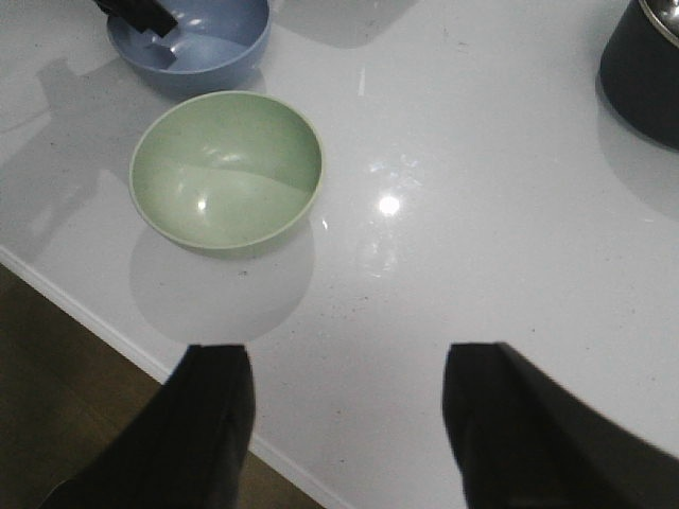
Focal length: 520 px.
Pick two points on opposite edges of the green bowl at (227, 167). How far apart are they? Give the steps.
Actual size ≈ 13.1 cm
Opposite edges: (131, 170), (321, 170)
Apparent size = 321 − 131 = 190 px
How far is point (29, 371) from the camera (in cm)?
113.0
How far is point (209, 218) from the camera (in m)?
0.40
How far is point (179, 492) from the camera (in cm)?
7.3
